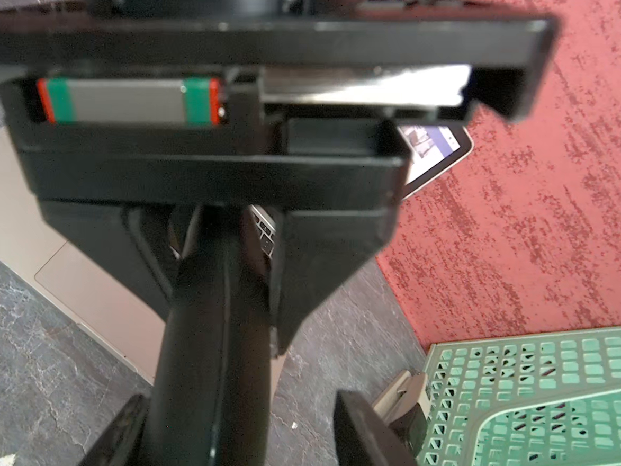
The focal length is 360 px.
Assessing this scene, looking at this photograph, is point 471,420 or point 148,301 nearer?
point 148,301

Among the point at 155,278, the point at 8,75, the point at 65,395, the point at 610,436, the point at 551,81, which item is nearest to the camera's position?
the point at 8,75

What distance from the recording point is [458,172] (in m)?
0.52

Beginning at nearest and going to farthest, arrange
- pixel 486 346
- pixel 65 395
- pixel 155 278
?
pixel 155 278
pixel 65 395
pixel 486 346

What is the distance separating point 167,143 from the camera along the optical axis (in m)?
0.05

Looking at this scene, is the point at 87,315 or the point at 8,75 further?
the point at 87,315

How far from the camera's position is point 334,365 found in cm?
43.5

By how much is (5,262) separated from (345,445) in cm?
23.7

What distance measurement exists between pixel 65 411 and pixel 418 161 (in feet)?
1.22

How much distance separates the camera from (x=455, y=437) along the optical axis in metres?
0.46

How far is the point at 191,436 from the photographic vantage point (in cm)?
6.3

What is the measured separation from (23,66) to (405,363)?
0.57 m

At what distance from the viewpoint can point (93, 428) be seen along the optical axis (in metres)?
0.22

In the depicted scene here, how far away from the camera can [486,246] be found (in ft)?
1.77

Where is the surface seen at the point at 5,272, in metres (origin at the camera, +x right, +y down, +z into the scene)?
(-0.201, 0.025, 0.202)

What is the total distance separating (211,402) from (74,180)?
4.5 centimetres

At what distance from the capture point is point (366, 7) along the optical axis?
61 millimetres

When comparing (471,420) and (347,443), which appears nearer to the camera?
(347,443)

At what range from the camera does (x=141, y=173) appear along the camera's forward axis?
0.06m

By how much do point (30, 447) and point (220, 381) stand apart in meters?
0.22

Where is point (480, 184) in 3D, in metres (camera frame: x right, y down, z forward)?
(0.212, -0.062, 0.511)

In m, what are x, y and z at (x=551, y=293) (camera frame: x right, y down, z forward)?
(0.298, 0.069, 0.530)

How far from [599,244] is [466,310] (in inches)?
6.83
